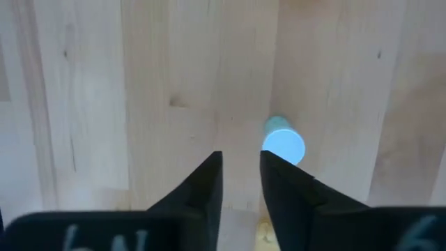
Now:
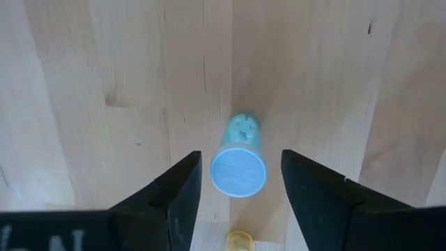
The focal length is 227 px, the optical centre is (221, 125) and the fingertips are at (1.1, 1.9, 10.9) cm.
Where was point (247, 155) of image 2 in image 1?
[292, 135]
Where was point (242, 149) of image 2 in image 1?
[288, 131]
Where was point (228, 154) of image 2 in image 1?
[276, 135]
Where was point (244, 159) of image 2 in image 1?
[289, 138]
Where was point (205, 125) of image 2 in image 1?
[247, 124]
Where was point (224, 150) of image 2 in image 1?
[271, 133]
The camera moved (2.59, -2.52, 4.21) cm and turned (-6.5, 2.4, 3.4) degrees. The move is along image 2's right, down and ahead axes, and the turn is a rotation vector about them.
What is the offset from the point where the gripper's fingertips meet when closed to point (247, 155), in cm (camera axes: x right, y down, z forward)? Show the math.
Match in image 1: (292, 135)
Lens distortion: small
With the camera's turn undone = (292, 135) rotated by (6.5, -2.4, -3.4) degrees = (282, 105)
Disparity in y = 105 − 155 = -50 px
Pixels from centre = 105 − 125 = -20 px
Depth = (focal length × move down − pixels from centre × move ahead) / disparity = (227 × (-2.52) − (-20) × 4.21) / (-50) = (-572.04 − (-84.2)) / (-50) = -487.84 / (-50) = 9.8 cm
Right of the camera = (x − centre x) × depth / focal length = (247 − 221) × 9.8 / 227 = 1.1 cm
Down from the camera = (y − centre y) × depth / focal length = (155 − 125) × 9.8 / 227 = 1.3 cm
From the fingertips = (right, down, depth) − fingertips = (1.1, 1.3, 9.8) − (1.1, 1.9, 10.9) = (0.0, -0.6, -1.1) cm
Between the fingers? yes
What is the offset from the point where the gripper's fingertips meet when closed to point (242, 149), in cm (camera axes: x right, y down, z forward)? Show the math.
Match in image 1: (288, 131)
Lens distortion: small
With the camera's turn undone = (288, 131) rotated by (6.5, -2.4, -3.4) degrees = (278, 102)
Disparity in y = 102 − 149 = -47 px
Pixels from centre = 102 − 125 = -23 px
Depth = (focal length × move down − pixels from centre × move ahead) / disparity = (227 × (-2.52) − (-23) × 4.21) / (-47) = (-572.04 − (-96.83)) / (-47) = -475.21 / (-47) = 10.1 cm
Right of the camera = (x − centre x) × depth / focal length = (242 − 221) × 10.1 / 227 = 0.9 cm
Down from the camera = (y − centre y) × depth / focal length = (149 − 125) × 10.1 / 227 = 1.1 cm
From the fingertips = (right, down, depth) − fingertips = (0.9, 1.1, 10.1) − (1.1, 1.9, 10.9) = (-0.2, -0.8, -0.8) cm
Between the fingers? maybe
